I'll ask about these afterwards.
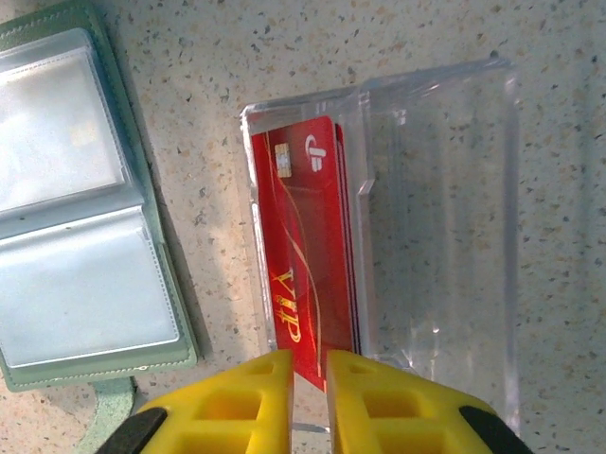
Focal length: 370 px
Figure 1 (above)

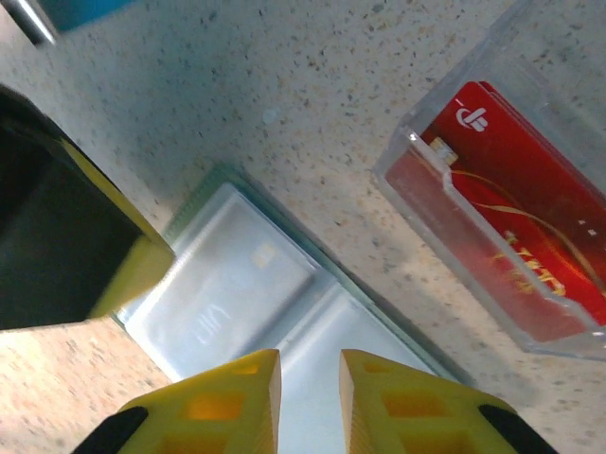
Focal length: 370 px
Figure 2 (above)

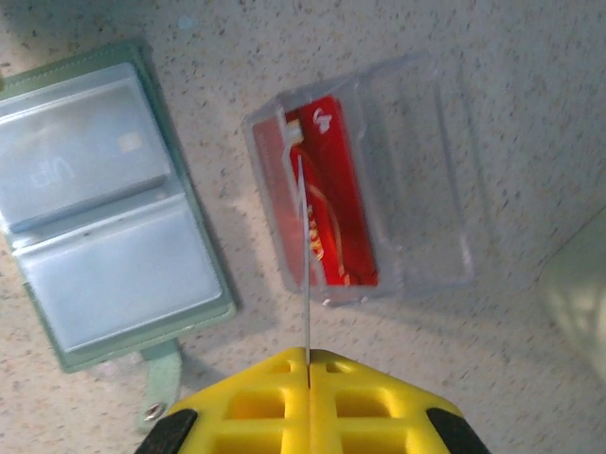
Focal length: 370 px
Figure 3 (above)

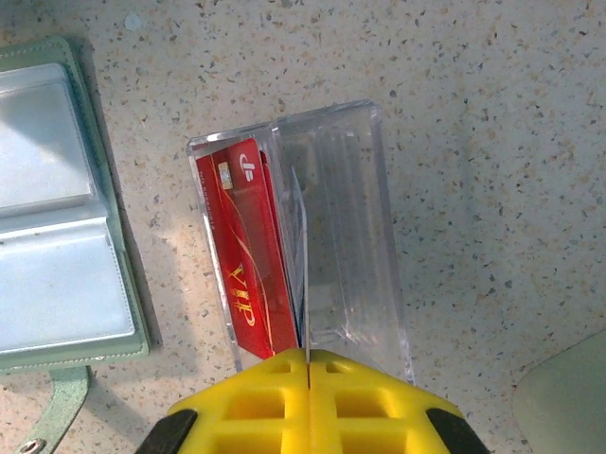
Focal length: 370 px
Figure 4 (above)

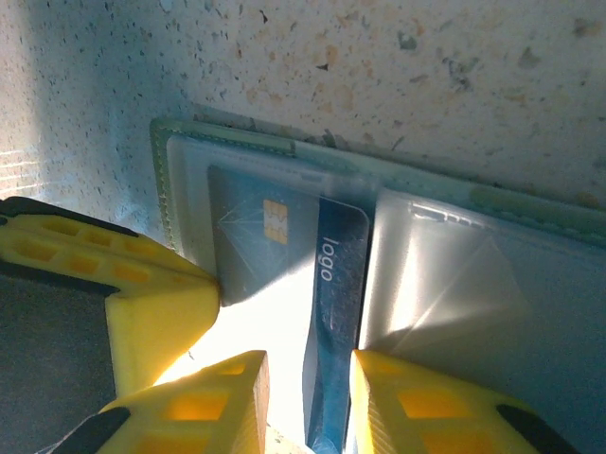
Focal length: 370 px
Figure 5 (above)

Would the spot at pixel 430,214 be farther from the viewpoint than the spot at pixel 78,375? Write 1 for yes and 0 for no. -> 0
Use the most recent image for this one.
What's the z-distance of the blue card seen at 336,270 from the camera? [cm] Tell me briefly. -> That's 9.1cm.
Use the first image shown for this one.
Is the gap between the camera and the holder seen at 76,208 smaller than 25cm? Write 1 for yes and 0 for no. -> 1
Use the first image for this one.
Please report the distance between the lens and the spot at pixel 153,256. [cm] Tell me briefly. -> It's roughly 15.9cm from the lens.
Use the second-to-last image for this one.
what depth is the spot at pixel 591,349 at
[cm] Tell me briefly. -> The camera is 18.3cm from the spot at pixel 591,349.
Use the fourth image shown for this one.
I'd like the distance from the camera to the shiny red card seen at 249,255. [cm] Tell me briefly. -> 15.6cm or so.
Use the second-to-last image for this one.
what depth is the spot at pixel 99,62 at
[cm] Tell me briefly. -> 17.3cm, roughly.
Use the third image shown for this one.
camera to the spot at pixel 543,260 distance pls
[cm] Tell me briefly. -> The depth is 23.8cm.
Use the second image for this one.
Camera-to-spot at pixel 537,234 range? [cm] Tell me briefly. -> Close to 12.6cm.
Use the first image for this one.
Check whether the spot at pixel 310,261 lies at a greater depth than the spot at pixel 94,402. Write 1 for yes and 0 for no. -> 0
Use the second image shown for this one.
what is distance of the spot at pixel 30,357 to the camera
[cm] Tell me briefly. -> Roughly 22.2cm.
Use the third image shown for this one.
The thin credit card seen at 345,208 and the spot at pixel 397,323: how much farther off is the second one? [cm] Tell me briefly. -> It's 5.6cm farther away.
